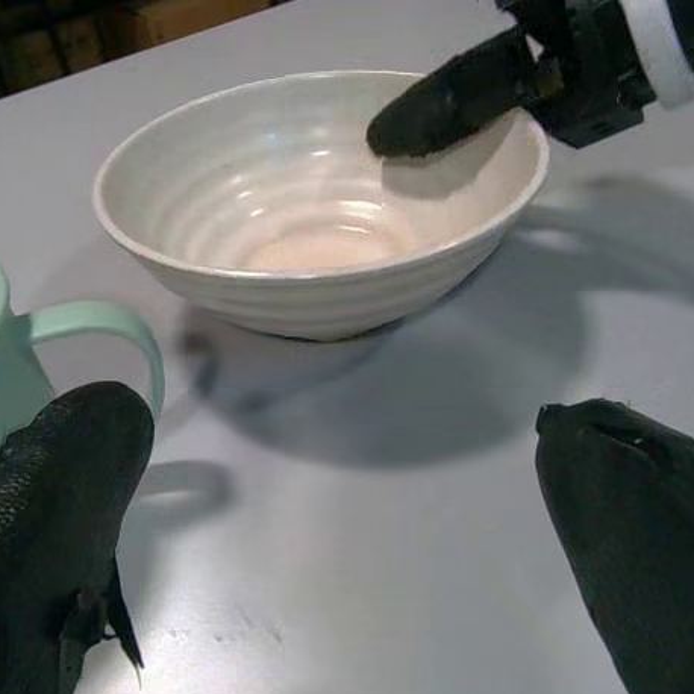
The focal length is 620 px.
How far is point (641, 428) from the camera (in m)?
0.080
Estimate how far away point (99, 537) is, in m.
0.078
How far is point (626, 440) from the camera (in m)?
0.079
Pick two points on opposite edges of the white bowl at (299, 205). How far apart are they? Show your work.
Physical size: about 14.7 cm
Opposite edges: (94, 205), (525, 205)
Apparent size = 525 - 94 = 431 px
